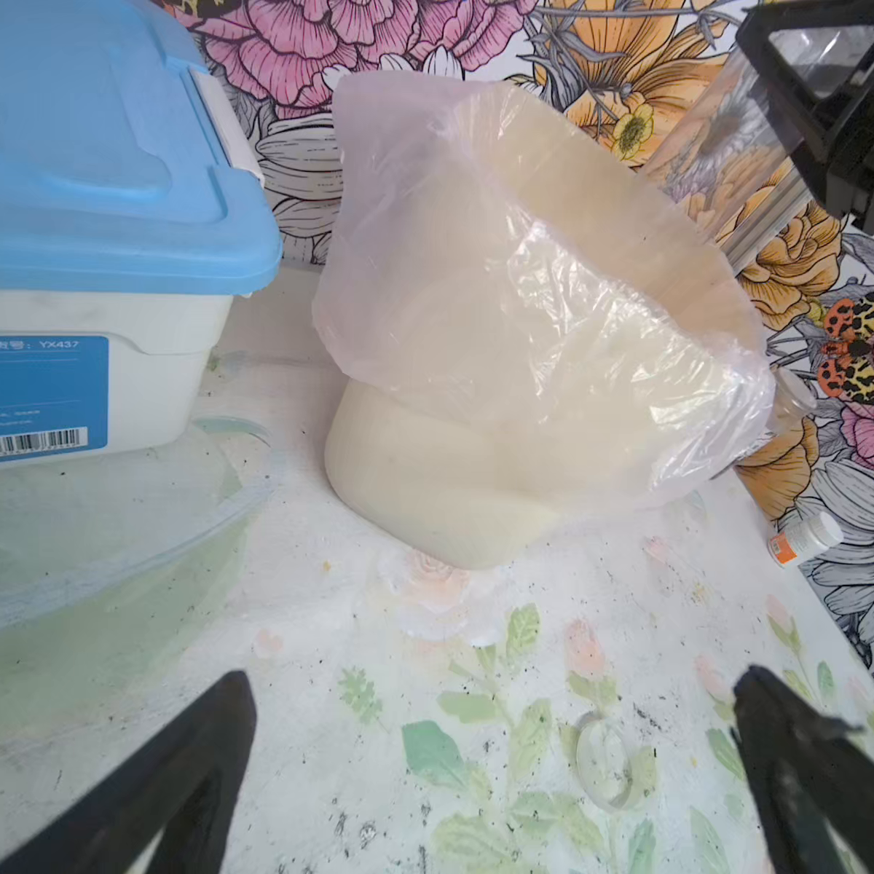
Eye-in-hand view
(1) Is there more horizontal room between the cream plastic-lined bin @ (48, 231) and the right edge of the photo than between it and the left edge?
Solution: yes
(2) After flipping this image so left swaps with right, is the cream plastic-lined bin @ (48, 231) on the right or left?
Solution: right
